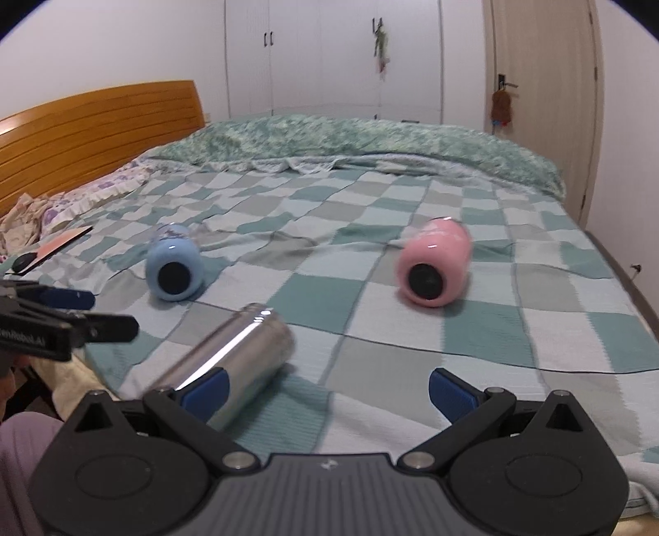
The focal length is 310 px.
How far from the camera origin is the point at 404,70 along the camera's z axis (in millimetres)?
1626

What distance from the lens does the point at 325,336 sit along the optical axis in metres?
0.31

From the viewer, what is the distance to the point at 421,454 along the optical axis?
60 mm

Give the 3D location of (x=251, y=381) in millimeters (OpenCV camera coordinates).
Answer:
(-61, 64, 222)

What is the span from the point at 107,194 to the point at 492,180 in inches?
55.16

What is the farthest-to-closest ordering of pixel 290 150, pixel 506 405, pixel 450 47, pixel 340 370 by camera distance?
pixel 450 47 > pixel 290 150 > pixel 340 370 > pixel 506 405

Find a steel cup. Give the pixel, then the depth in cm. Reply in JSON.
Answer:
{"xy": [235, 359], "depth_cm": 21.9}

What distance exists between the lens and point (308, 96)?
1.94m

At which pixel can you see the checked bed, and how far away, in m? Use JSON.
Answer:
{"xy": [371, 305], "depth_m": 0.349}

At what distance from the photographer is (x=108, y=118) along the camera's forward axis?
3.708 feet

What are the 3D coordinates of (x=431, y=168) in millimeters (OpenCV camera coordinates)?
(312, -403, 863)

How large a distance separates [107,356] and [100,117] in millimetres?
1656

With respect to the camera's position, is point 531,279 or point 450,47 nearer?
point 531,279

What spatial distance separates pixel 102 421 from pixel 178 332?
270 millimetres

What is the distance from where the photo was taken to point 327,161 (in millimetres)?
965

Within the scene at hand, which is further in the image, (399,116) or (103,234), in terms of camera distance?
(399,116)

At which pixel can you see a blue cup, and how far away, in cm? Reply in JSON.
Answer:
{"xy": [175, 264], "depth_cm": 34.3}

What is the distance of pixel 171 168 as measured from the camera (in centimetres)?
112.8

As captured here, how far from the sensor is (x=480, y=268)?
406 mm

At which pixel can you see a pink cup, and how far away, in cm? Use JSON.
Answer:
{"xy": [435, 264], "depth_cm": 31.3}

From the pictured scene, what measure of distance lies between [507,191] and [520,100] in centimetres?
143.8
